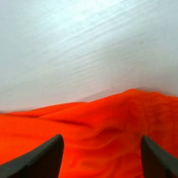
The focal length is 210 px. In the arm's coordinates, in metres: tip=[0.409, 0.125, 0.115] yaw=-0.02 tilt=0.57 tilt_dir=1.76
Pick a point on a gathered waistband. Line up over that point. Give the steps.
Gathered waistband: pixel (152, 119)
Spot straight below the gripper: (114, 106)
Gap right in the picture ≈ 0.042 m
Gap up in the picture ≈ -0.011 m
Picture right, in the arm's axes = (cos(yaw), sin(yaw)) = (cos(-0.02), sin(-0.02)) = (1.000, -0.020)
Picture up, in the arm's axes = (-sin(yaw), cos(yaw)) = (0.020, 1.000)
Move = gap right * picture right + gap up * picture up = 0.042 * (1.000, -0.020) + (-0.011) * (0.020, 1.000) = (0.042, -0.012) m
Target = tip + move = (0.409, 0.125) + (0.042, -0.012) = (0.451, 0.113) m
Distance to move = sqrt(0.042^2 + (-0.012)^2) = 0.044 m
Lined up before the move (within 0.02 m)? 0.044 >= 0.02, so no
